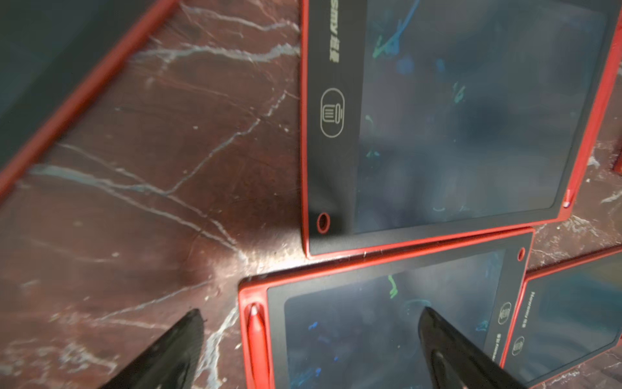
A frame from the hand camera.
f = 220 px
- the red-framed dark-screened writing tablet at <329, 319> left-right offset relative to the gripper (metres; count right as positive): +0.012
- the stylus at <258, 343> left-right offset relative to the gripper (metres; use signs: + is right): -0.030
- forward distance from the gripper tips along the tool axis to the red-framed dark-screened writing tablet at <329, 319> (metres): 0.026
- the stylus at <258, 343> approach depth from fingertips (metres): 0.013
